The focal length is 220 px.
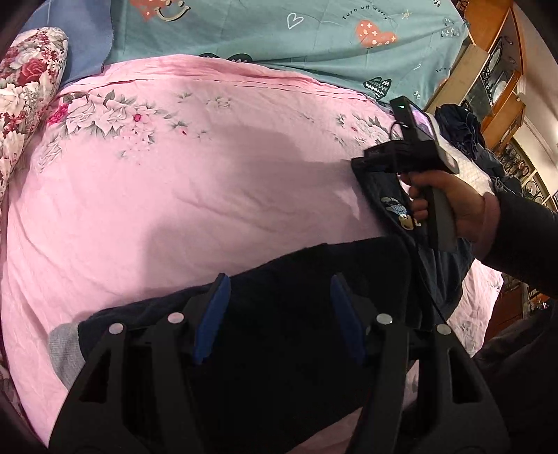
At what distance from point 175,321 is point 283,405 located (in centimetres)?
12.7

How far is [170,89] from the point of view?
30.6cm

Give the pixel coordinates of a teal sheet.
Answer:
(279,31)

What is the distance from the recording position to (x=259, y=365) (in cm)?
13.9

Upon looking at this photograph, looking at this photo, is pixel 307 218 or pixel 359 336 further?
pixel 307 218

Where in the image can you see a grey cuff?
(64, 349)

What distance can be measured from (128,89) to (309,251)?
421 millimetres

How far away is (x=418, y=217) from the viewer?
9.18 inches

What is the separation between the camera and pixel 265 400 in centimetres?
12.4

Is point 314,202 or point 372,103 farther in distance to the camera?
point 372,103

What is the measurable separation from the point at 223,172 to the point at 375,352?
24.6 cm

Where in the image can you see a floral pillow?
(24,87)

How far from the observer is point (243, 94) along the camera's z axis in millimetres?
367

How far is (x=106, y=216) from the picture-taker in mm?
172

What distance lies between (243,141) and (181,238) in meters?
0.173

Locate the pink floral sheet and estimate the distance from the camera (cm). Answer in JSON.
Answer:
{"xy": [174, 192], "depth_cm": 21.8}

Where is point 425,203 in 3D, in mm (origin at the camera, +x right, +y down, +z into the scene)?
(184, -23, 223)

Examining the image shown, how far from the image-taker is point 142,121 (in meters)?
0.249

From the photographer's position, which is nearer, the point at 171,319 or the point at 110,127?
the point at 171,319

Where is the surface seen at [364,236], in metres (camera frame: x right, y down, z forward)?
(0.119, 0.021, 0.283)

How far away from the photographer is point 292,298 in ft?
0.577
